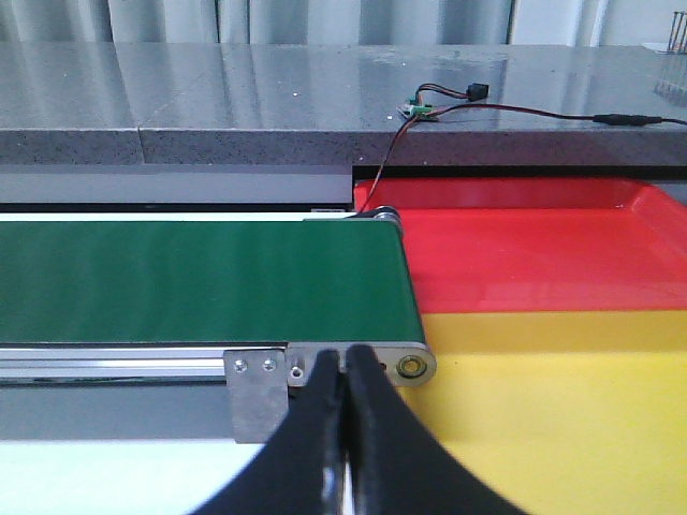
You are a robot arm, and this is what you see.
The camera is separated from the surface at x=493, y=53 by 38.5in.
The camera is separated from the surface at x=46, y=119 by 22.4in.
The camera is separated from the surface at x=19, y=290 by 13.0in.
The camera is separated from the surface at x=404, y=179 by 22.8in.
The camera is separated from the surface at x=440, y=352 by 14.9in.
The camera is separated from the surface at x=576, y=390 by 13.7in.
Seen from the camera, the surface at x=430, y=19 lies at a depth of 44.4in.
